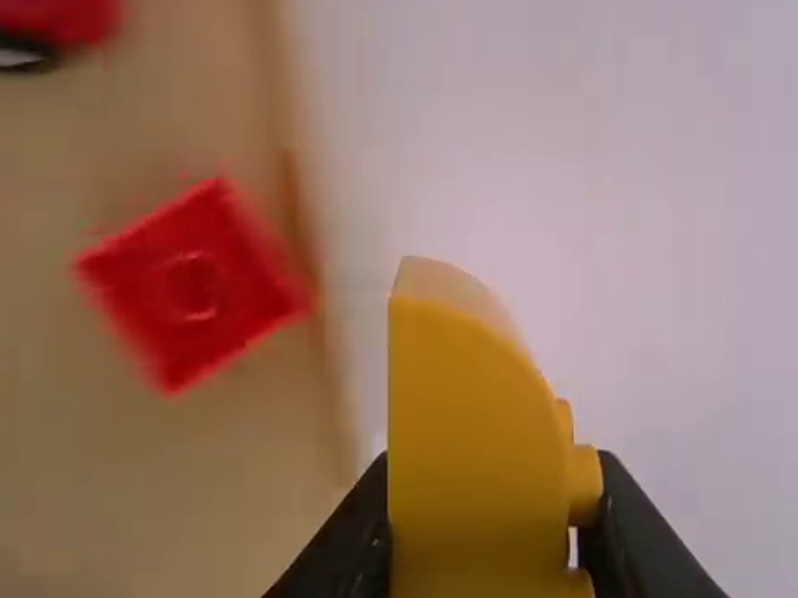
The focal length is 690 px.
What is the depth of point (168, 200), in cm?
15.0
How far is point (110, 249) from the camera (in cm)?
12.7
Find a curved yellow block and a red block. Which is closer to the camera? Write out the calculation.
Curved yellow block: at (493, 480), depth ≈ 7.2 cm
Red block: at (191, 283), depth ≈ 13.2 cm
Comparison: 7.2 < 13.2
Closer to the camera: curved yellow block
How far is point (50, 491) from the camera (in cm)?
14.7
